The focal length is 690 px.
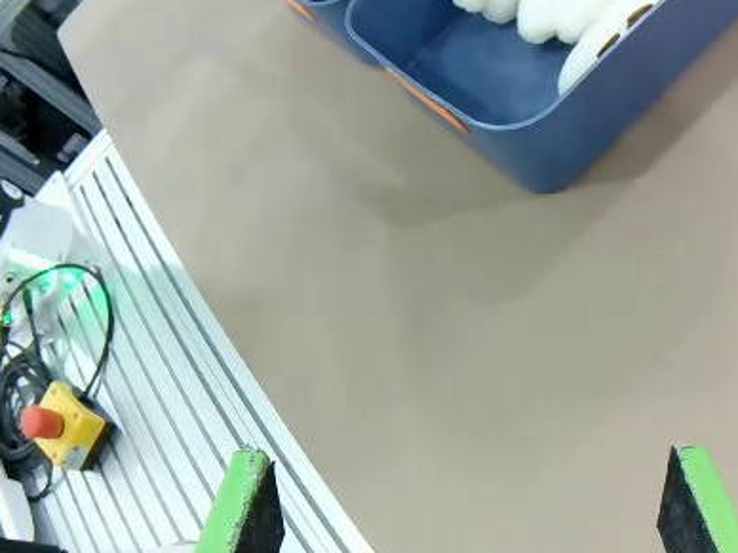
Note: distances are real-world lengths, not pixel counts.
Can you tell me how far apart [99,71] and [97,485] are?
505 millimetres

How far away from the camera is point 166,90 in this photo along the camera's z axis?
711 mm

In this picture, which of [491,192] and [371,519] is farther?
[491,192]

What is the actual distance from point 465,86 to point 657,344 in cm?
24.9

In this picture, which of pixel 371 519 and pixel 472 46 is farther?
pixel 472 46

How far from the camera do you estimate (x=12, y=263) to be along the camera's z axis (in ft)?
2.817

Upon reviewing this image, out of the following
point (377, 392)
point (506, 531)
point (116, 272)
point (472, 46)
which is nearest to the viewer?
point (506, 531)

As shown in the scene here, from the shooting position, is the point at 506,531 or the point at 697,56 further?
the point at 697,56

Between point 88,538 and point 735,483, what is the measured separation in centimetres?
71.3

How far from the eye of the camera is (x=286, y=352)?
1.675 ft

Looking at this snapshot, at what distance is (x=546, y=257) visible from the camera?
44.3 centimetres

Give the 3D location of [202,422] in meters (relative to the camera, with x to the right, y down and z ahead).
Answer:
(-0.181, 0.156, 0.720)

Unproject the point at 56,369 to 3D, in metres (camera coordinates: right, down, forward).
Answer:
(-0.430, 0.123, 0.875)

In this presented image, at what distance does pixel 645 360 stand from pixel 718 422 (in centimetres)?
5.9

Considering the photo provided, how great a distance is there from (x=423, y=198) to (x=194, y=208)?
22.8cm

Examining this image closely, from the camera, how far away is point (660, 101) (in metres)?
0.447

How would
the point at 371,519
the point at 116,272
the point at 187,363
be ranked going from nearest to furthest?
the point at 371,519
the point at 187,363
the point at 116,272

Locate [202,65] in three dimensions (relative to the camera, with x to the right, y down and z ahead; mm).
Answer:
(-179, -223, 699)

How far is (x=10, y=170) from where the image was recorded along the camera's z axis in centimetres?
208.7

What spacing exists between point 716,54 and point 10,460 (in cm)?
94.4

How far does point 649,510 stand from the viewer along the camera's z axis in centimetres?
35.5

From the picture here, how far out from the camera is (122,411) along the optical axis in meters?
0.781

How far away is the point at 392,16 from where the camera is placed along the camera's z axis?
509mm
